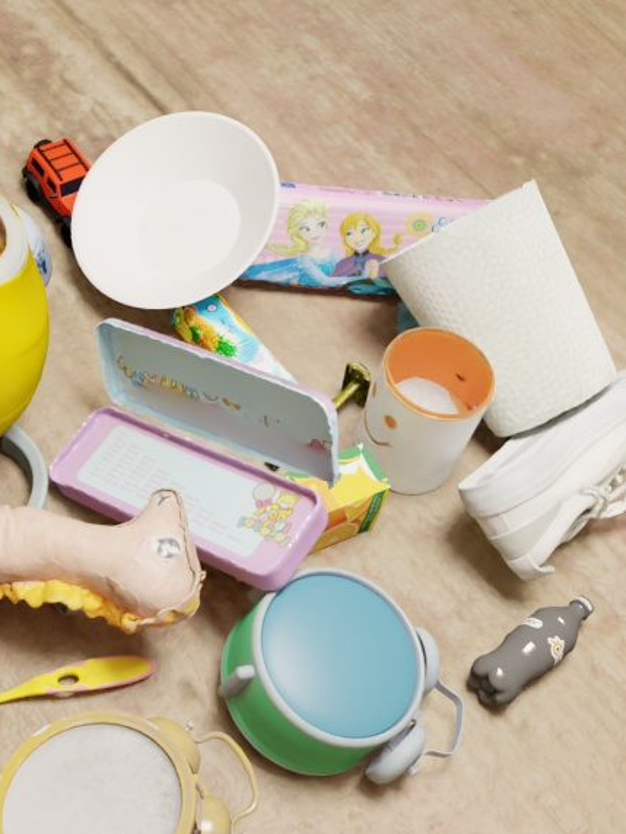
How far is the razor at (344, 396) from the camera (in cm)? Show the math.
Edges: (366, 367), (286, 474)
Physical size parallel to the image plane ≈ 10.2 cm
Apparent size = √((366 - 286)² + (474 - 367)²) = 134 px
Focal length ≈ 1340 px
Depth = focal length · physical size / apparent size = 1340 · 10.2 / 134 = 102.0 cm
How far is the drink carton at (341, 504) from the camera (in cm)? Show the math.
Edges: (266, 462), (312, 553)
Physical size parallel to the image plane ≈ 7.2 cm
Apparent size = √((312 - 266)² + (553 - 462)²) = 102 px
Depth = focal length · physical size / apparent size = 1340 · 7.2 / 102 = 94.6 cm
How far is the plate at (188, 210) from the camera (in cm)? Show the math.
Edges: (72, 213), (277, 213)
Physical size parallel to the image plane ≈ 16.4 cm
Apparent size = 277 - 72 = 205 px
Depth = focal length · physical size / apparent size = 1340 · 16.4 / 205 = 107.2 cm
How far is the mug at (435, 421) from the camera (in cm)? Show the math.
Edges: (469, 340), (392, 491)
Physical size parallel to the image plane ≈ 12.6 cm
Apparent size = √((469 - 392)² + (491 - 340)²) = 169 px
Depth = focal length · physical size / apparent size = 1340 · 12.6 / 169 = 99.9 cm
